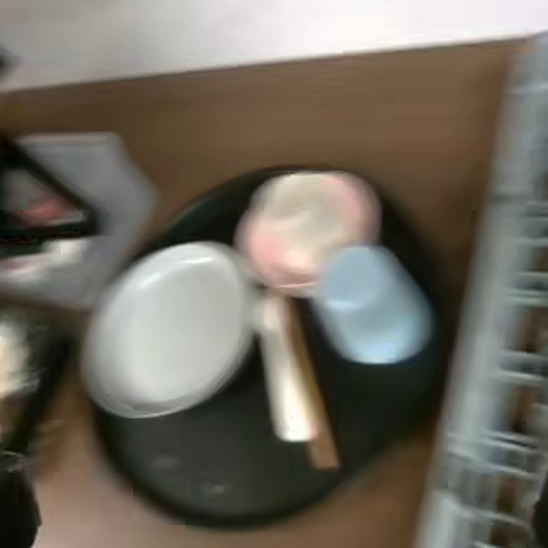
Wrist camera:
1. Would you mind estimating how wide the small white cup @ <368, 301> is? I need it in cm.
8 cm
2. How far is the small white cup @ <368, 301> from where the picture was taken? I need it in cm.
38 cm
